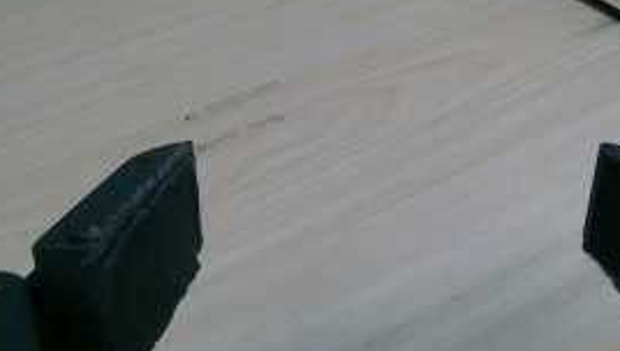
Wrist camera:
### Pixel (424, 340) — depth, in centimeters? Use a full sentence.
From the lens, pixel (424, 340) is about 16.9 centimeters away.

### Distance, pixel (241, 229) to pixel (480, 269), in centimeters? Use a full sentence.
Pixel (480, 269) lies at a distance from pixel (241, 229) of about 9.6 centimeters.

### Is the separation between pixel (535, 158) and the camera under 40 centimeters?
yes

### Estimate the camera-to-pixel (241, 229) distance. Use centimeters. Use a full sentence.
The estimated depth of pixel (241, 229) from the camera is 21.3 centimeters.

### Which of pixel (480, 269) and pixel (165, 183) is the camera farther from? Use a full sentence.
Of the pair pixel (480, 269) and pixel (165, 183), the one farther out is pixel (480, 269).

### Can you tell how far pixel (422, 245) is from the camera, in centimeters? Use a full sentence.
The estimated depth of pixel (422, 245) from the camera is 19.2 centimeters.

